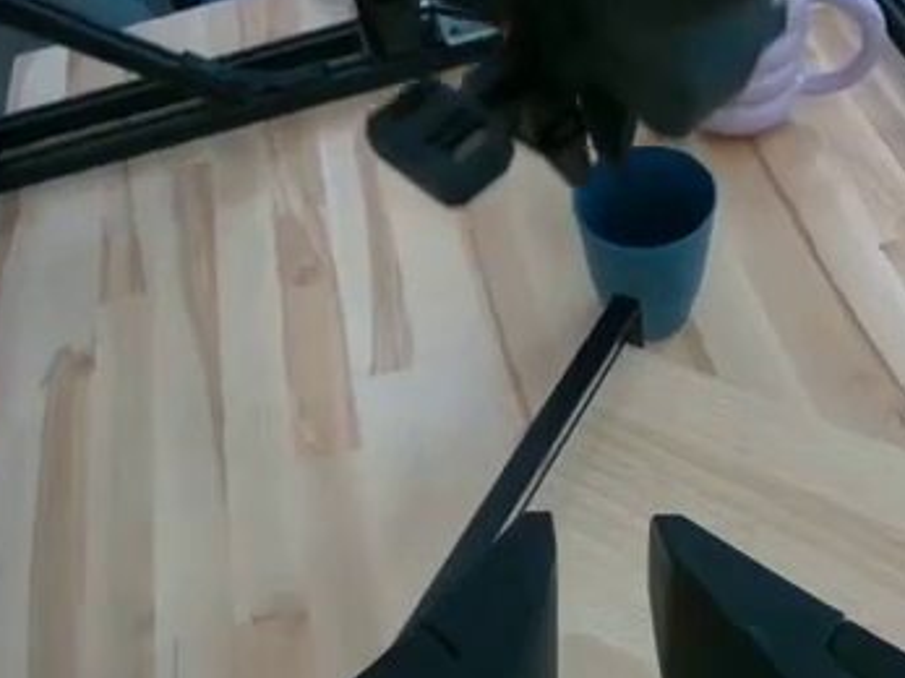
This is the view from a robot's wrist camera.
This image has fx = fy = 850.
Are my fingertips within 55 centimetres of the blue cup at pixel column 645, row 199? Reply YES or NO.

YES

